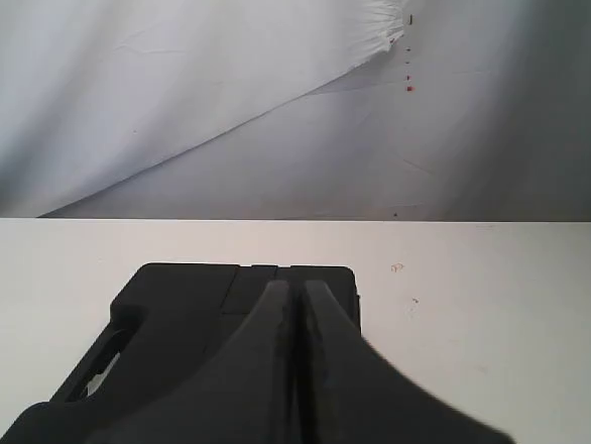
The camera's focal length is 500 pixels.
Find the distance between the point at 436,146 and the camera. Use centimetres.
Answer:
89.7 centimetres
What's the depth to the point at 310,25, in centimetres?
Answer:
80.9 centimetres
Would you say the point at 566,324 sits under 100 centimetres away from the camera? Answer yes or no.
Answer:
Yes
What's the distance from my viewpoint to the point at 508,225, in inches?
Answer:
26.4 inches
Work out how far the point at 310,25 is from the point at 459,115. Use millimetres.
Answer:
303 millimetres
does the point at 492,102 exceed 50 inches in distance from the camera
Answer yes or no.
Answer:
No
